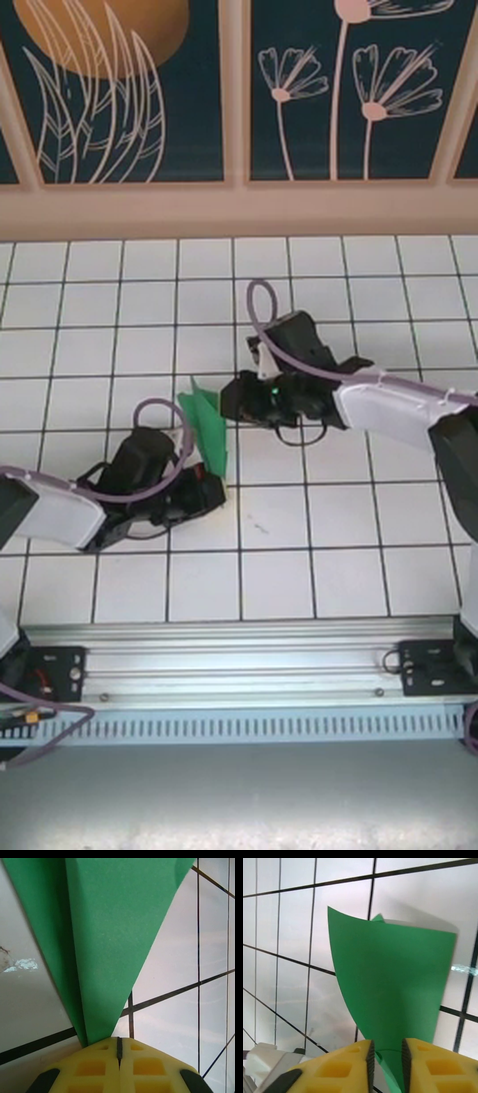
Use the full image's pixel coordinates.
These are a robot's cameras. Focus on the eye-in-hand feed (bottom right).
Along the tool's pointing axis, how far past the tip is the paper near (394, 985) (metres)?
0.068
